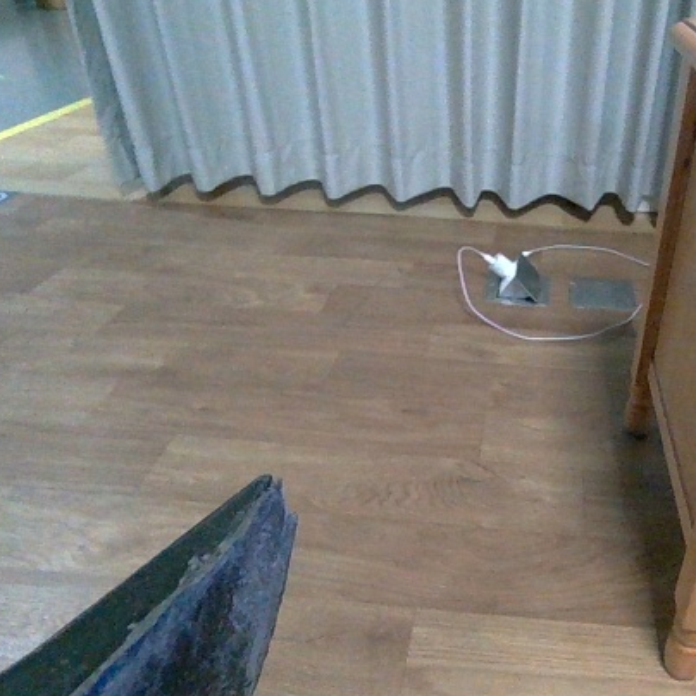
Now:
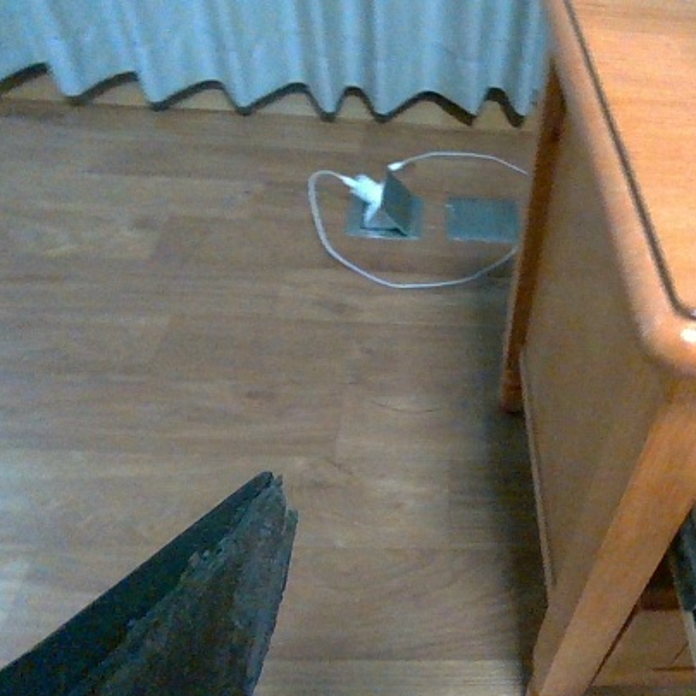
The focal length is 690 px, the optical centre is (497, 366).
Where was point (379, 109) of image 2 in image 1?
[512, 205]
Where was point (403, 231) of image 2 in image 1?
[534, 299]
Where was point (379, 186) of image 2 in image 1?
[513, 264]
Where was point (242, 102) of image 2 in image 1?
[400, 198]
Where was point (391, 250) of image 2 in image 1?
[524, 313]
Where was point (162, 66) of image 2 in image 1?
[342, 171]
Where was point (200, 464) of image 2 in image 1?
[364, 458]
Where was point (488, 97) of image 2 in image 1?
[603, 201]
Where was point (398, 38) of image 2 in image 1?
[531, 151]
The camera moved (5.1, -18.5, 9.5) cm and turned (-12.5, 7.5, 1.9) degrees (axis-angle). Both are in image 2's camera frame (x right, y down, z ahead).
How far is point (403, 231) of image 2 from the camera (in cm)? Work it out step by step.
Same point in image 1: (534, 299)
Lens distortion: small
Without the rotation = (534, 299) rotated by (12.5, -7.5, -1.9) degrees = (438, 141)
Parallax in y = 141 - 231 = -90 px
Pixels from centre = 141 - 366 = -225 px
Depth = (focal length * move down - pixels from centre * move ahead) / parallax = (690 * (-18.5) - (-225) * 9.5) / (-90) = (-12765 - (-2137.5)) / (-90) = -10627.5 / (-90) = 118.1 cm
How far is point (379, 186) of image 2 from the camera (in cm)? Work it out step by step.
Same point in image 1: (513, 264)
Lens distortion: small
Without the rotation = (513, 264) rotated by (12.5, -7.5, -1.9) degrees = (414, 102)
Parallax in y = 102 - 186 = -84 px
Pixels from centre = 102 - 366 = -264 px
Depth = (focal length * move down - pixels from centre * move ahead) / parallax = (690 * (-18.5) - (-264) * 9.5) / (-84) = (-12765 - (-2508)) / (-84) = -10257 / (-84) = 122.1 cm
